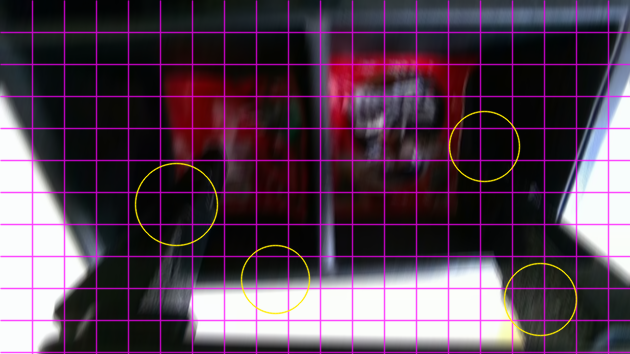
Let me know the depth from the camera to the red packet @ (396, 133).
6 inches
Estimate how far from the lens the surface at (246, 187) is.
6 inches
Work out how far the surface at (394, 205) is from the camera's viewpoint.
6 inches
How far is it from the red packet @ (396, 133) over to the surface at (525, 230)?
3 inches
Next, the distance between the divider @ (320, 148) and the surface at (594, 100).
3 inches
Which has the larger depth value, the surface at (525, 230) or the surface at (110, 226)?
the surface at (110, 226)
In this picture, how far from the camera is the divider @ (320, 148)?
4 inches
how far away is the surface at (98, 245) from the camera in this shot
4 inches
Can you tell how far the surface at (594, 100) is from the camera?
4 inches
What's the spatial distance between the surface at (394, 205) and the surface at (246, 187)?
3 inches
